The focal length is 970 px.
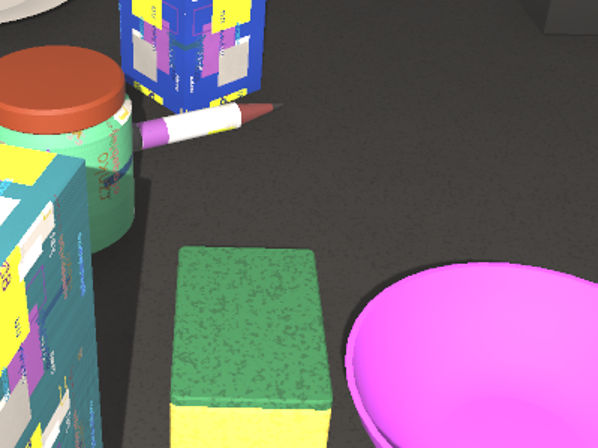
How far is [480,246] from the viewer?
583 millimetres

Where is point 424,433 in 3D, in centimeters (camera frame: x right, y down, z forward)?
(5.7, 9.6, 45.4)

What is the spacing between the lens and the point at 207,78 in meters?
0.675

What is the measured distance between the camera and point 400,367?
1.537 feet

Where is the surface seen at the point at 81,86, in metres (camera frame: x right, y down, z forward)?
(-0.115, -0.073, 0.506)

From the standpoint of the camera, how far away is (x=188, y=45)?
0.646 metres

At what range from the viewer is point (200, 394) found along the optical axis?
0.414 metres

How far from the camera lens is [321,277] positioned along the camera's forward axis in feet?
1.795

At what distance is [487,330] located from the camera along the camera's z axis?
0.492m

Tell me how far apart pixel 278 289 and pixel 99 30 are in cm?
39.7

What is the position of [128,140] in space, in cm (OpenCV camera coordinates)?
(-9.4, -4.6, 52.8)

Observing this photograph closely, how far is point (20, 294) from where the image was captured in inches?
9.71

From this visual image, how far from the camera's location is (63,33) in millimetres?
778
